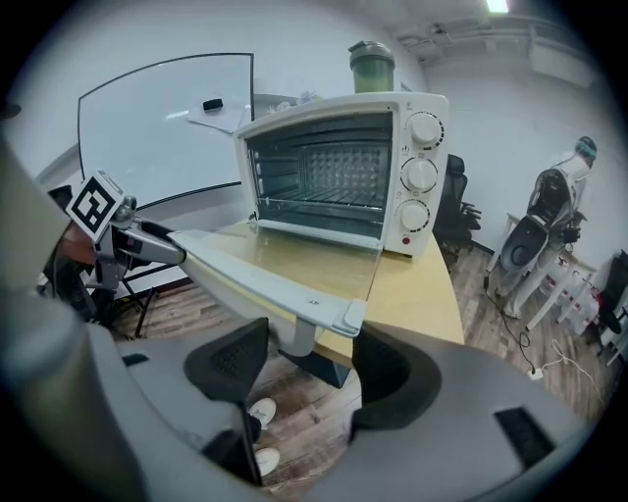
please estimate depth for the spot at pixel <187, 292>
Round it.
109 cm.

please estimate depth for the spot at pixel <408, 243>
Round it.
22 cm.

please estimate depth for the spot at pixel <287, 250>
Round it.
31 cm.

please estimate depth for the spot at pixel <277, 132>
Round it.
27 cm.

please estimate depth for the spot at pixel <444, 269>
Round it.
23 cm.

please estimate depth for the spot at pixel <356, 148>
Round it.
39 cm.

